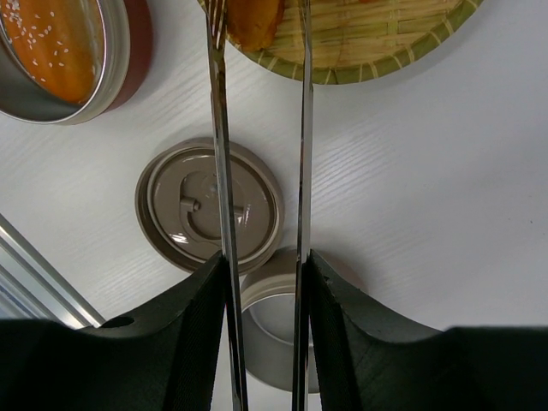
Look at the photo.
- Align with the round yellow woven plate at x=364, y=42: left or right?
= right
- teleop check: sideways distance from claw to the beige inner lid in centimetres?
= 6.8 to the left
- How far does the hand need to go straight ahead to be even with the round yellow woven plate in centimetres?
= 11.7
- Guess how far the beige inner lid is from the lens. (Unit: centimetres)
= 26.7
